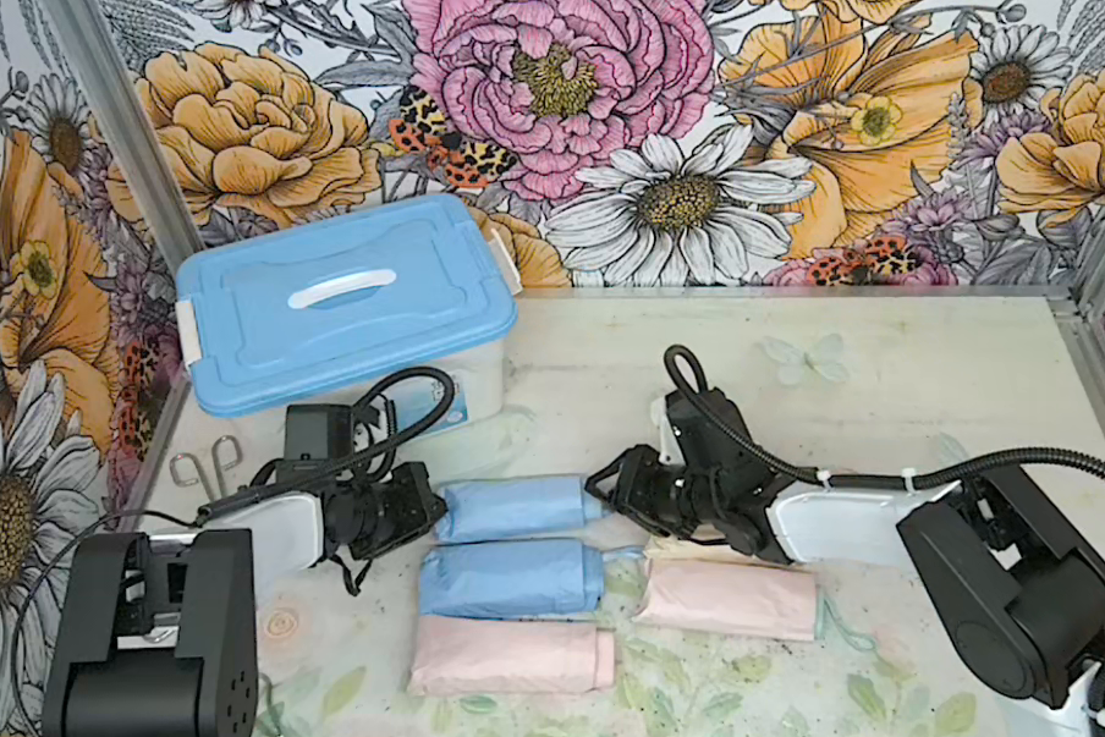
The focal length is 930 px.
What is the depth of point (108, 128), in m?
1.035
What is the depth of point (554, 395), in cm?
113.4
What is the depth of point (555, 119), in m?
1.083
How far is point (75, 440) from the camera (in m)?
0.978
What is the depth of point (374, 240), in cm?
105.8
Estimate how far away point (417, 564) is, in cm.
96.0
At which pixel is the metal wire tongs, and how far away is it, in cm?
(224, 436), 107.9 cm
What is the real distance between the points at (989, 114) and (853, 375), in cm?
34.3
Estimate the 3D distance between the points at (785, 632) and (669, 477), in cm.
19.2
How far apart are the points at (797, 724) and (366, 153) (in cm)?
79.9
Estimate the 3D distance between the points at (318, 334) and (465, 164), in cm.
30.7
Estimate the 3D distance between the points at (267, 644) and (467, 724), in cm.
22.1
